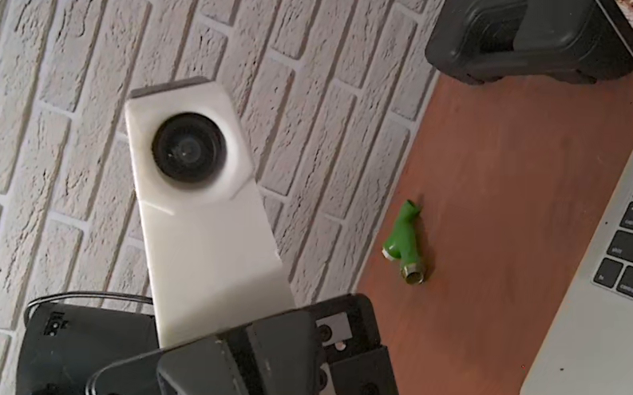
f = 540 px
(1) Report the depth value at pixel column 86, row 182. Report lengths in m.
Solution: 0.660
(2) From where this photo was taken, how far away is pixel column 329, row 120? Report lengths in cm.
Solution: 73.5
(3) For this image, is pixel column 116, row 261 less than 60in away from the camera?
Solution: yes
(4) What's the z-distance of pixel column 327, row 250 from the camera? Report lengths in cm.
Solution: 75.8
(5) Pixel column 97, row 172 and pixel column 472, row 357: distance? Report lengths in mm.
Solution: 479
